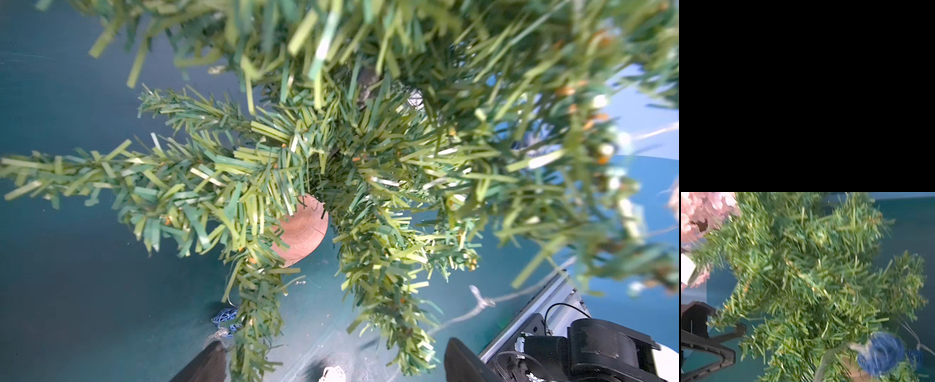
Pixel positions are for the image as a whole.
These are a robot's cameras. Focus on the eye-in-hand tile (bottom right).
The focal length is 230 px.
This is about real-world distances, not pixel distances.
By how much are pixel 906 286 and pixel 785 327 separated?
0.456ft

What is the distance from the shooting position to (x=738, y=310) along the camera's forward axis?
22.9 centimetres

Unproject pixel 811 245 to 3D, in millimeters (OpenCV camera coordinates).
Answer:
(4, -38, 227)

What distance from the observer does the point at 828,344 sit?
0.803 feet

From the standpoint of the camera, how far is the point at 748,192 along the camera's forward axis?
204 millimetres

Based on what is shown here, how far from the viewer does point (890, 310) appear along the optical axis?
0.832 feet

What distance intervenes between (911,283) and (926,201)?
45.7cm

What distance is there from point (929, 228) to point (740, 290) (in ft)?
1.609

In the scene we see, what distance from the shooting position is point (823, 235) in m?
0.224

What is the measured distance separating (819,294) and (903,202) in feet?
1.879

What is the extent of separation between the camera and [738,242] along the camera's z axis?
8.89 inches

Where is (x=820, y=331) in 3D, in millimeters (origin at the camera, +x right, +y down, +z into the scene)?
(14, 44, 245)

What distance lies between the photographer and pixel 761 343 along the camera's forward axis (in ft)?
0.881

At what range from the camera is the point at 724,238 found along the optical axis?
0.228 m

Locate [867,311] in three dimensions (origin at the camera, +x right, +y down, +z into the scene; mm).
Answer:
(57, 22, 223)

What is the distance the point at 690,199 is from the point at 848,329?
1.512ft

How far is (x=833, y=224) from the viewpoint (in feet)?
0.741

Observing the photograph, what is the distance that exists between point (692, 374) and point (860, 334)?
0.630ft
